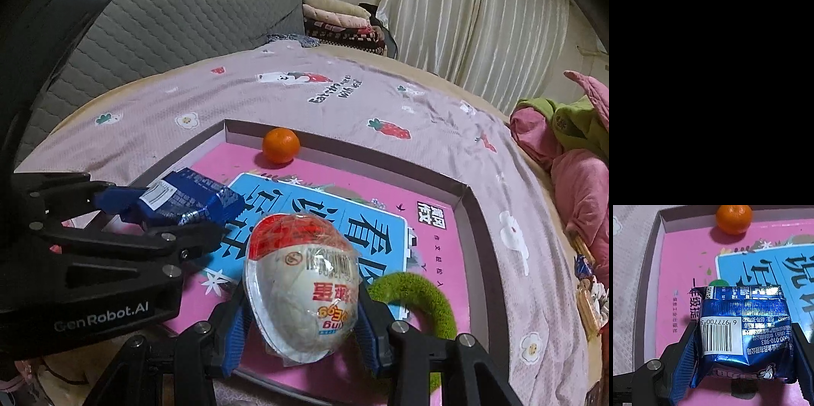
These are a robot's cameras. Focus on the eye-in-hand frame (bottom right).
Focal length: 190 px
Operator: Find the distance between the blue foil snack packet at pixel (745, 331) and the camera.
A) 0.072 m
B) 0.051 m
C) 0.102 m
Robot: C
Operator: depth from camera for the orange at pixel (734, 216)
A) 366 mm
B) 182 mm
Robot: B
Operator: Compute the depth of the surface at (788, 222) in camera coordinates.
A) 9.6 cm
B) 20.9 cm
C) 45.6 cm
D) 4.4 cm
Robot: B
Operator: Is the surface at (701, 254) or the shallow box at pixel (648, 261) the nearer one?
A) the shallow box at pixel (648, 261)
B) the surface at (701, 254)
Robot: A
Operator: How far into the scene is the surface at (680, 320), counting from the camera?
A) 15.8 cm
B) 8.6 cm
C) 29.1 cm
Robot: A
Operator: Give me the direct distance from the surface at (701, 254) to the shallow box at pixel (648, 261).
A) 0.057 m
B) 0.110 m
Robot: A
